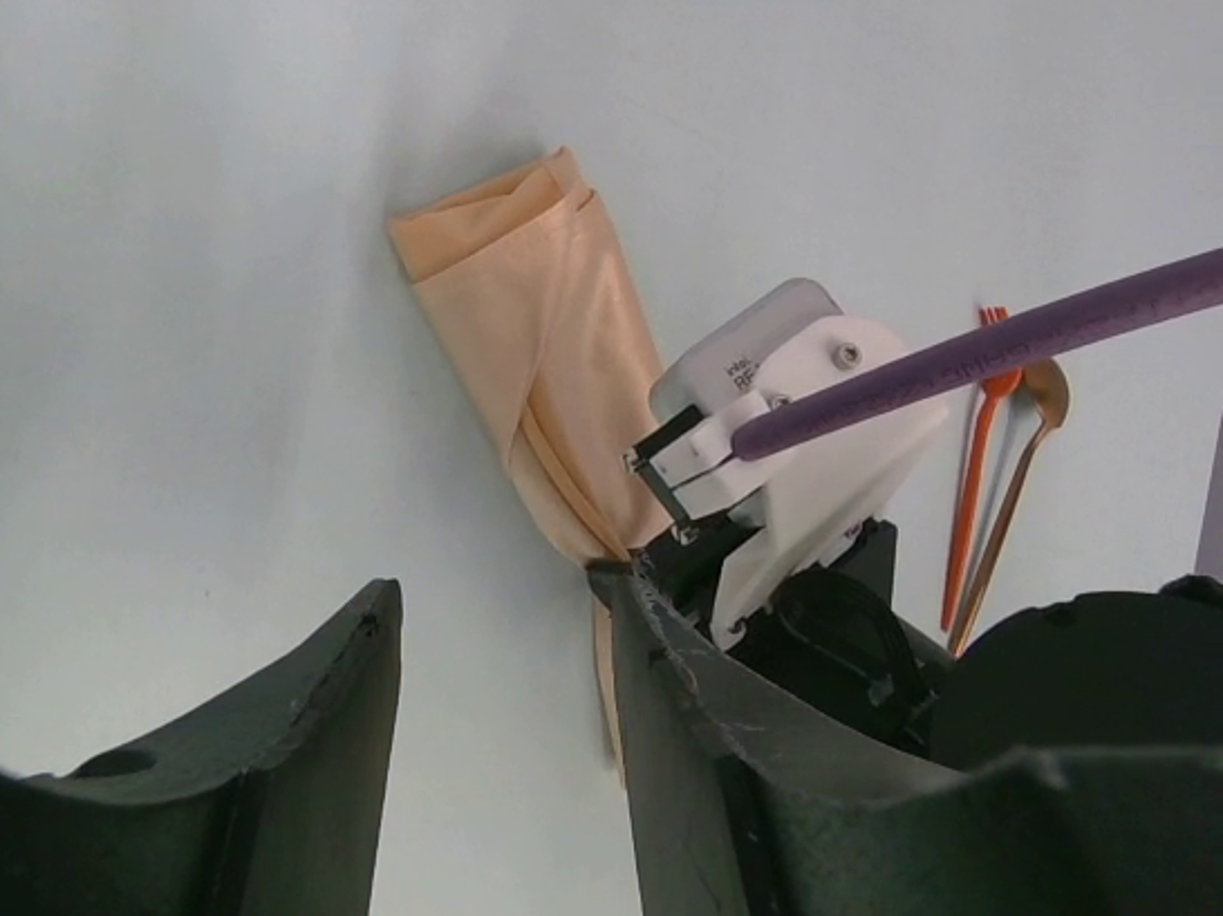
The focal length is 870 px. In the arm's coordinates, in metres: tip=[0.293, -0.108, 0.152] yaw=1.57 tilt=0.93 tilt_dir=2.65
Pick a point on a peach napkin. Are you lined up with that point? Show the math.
Peach napkin: at (514, 263)
Going straight down, the gripper lands at: (269, 511)
Offset right in the picture ≈ 0.086 m
Offset up in the picture ≈ 0.080 m
Picture right, in the arm's axes = (cos(yaw), sin(yaw)) = (cos(1.57), sin(1.57)) = (0.001, 1.000)
Picture up, in the arm's axes = (-sin(yaw), cos(yaw)) = (-1.000, 0.001)
Move = offset right × picture right + offset up × picture up = 0.086 × (0.001, 1.000) + 0.080 × (-1.000, 0.001) = (-0.080, 0.086) m
Goal = tip + move = (0.293, -0.108) + (-0.080, 0.086) = (0.213, -0.022) m
Distance to move = √((-0.080)² + 0.086²) = 0.117 m
Lined up (within 0.02 m)? 0.117 ≥ 0.02, so no
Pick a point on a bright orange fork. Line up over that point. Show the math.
Bright orange fork: at (1002, 395)
Going straight down, the gripper lands at: (269, 511)
Offset right in the picture ≈ 0.402 m
Offset up in the picture ≈ 0.035 m
Picture right, in the arm's axes = (cos(yaw), sin(yaw)) = (cos(1.57), sin(1.57)) = (0.001, 1.000)
Picture up, in the arm's axes = (-sin(yaw), cos(yaw)) = (-1.000, 0.001)
Move = offset right × picture right + offset up × picture up = 0.402 × (0.001, 1.000) + 0.035 × (-1.000, 0.001) = (-0.035, 0.402) m
Goal = tip + move = (0.293, -0.108) + (-0.035, 0.402) = (0.258, 0.294) m
Distance to move = √((-0.035)² + 0.402²) = 0.404 m
Lined up already (within 0.02 m)? 0.404 ≥ 0.02, so no
